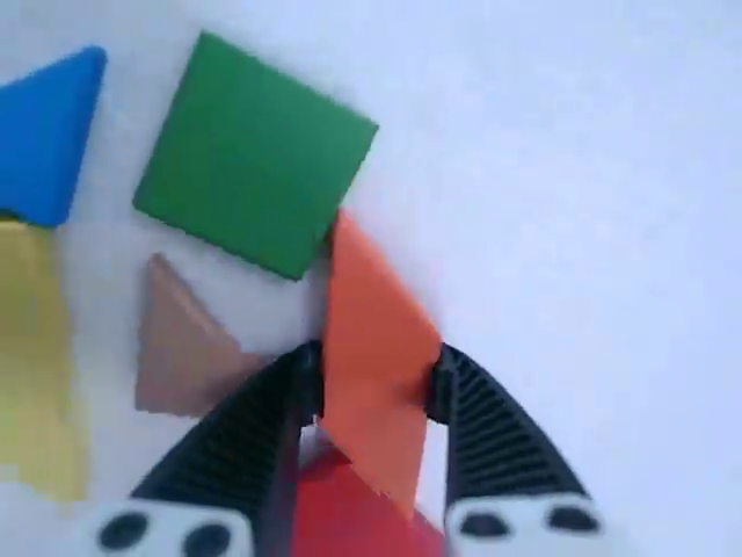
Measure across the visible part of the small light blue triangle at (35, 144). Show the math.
True size ≈ 2.8 cm
Endpoints: (17, 217), (57, 62)
Apparent size = √((57 − 17)² + (217 − 62)²) = 160 px
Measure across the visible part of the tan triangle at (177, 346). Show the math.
True size ≈ 2.3 cm
Endpoints: (135, 392), (209, 311)
Apparent size = √((209 − 135)² + (392 − 311)²) = 110 px
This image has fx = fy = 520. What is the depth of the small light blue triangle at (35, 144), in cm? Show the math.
Depth = focal length × true size ÷ apparent size = 520 × 2.8 ÷ 160 = 9.1 cm
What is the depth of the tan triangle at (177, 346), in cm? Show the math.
Depth = focal length × true size ÷ apparent size = 520 × 2.3 ÷ 110 = 10.9 cm
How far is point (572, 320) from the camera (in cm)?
11.9
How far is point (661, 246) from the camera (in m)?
0.12
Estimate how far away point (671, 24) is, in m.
0.10
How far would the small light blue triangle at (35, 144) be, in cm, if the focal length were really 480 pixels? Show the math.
Depth = focal length × true size ÷ apparent size = 480 × 2.8 ÷ 160 = 8.4 cm
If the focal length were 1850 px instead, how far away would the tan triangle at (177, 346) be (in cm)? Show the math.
Depth = focal length × true size ÷ apparent size = 1850 × 2.3 ÷ 110 = 38.7 cm
